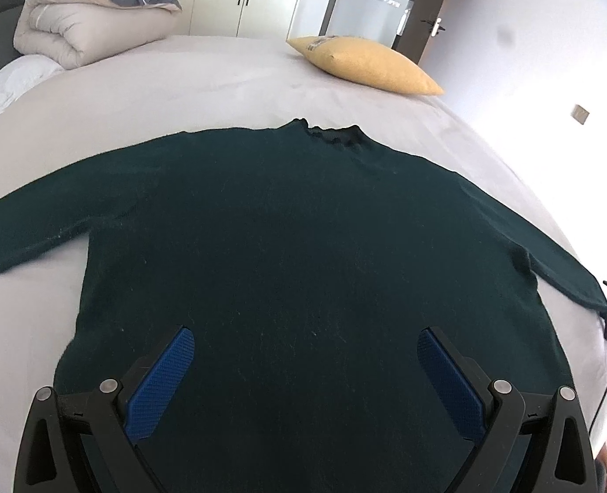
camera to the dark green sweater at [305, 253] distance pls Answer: 239 mm
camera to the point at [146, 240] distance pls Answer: 205 mm
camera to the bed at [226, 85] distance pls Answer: 496 mm
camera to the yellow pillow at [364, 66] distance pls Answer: 642 mm
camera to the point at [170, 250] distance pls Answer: 206 mm
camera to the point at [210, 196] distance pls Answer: 255 mm
